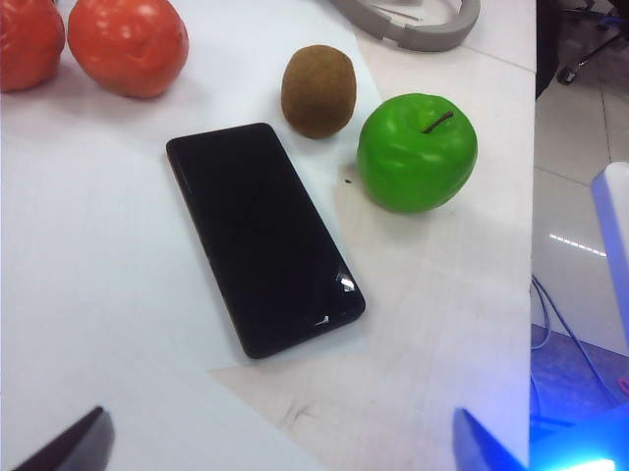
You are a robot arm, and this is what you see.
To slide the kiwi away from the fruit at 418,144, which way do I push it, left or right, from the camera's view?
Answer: Left.
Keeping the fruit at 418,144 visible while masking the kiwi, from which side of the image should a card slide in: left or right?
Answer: Left.
